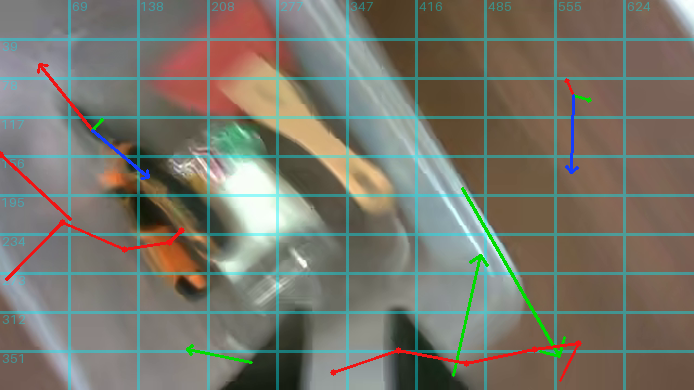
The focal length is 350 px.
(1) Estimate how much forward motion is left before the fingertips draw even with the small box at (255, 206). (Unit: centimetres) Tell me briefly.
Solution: About 12.1 centimetres along the axis.
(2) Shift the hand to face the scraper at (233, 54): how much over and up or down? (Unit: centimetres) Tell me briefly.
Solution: That's 7.7 centimetres left and 5.8 centimetres up.
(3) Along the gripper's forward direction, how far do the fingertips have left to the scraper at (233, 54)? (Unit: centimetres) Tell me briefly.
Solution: About 18.5 centimetres.
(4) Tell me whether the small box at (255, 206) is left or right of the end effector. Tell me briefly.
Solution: The small box at (255, 206)? left.
